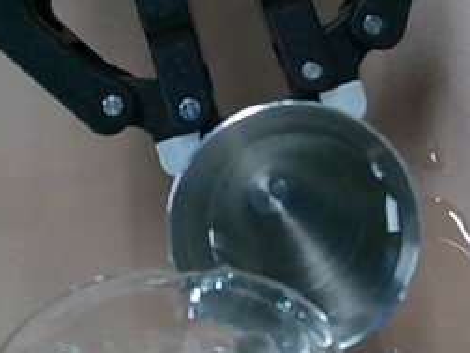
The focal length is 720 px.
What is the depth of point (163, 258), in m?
0.287
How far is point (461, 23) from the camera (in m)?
0.263
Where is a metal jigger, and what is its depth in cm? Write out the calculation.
Position in the image: (295, 197)
Edge pixels: (192, 158), (415, 263)
Apparent size = sqrt((415 - 192)**2 + (263 - 158)**2) = 246 px
Physical size ~ 4.8 cm
Depth = focal length * physical size / apparent size = 720 * 4.8 / 246 = 14.0 cm
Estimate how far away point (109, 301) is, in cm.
14.3
